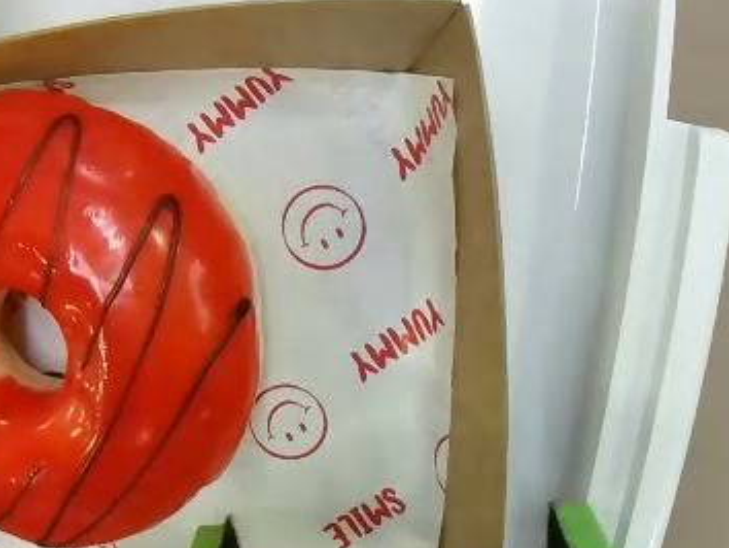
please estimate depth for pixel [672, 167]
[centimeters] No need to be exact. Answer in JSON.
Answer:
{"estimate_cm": 13}
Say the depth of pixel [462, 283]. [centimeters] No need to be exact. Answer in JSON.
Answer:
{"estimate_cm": 15}
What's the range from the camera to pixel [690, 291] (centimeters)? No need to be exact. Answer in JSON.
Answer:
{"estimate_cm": 14}
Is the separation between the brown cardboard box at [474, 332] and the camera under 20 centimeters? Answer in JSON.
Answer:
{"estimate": true}
